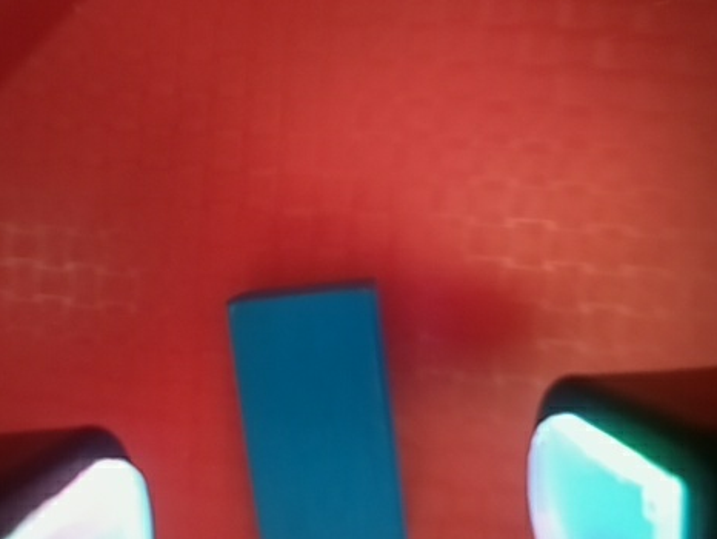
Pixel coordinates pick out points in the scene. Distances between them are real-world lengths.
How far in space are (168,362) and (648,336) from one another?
10.4cm

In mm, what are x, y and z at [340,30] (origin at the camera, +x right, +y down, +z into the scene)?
(-4, -50, 104)

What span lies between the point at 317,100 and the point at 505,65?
39 mm

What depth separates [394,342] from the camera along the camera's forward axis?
109mm

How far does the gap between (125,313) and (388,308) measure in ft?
0.194

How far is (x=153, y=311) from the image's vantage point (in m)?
0.112

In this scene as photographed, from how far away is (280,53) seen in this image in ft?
0.344

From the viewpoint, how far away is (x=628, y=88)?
0.331 feet

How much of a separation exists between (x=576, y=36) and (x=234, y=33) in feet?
0.233

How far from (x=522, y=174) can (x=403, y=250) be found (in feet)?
0.094

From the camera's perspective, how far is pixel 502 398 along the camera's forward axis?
0.357 feet

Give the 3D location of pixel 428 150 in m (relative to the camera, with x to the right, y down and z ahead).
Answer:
(0.015, -0.025, 0.105)

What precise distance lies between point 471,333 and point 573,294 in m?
0.022

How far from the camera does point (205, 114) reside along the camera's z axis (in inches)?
4.21

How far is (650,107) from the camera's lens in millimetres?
101

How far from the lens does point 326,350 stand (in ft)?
0.324

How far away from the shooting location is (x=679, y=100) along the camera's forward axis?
101 millimetres

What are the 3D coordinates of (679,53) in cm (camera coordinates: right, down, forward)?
(6.6, -4.4, 10.0)
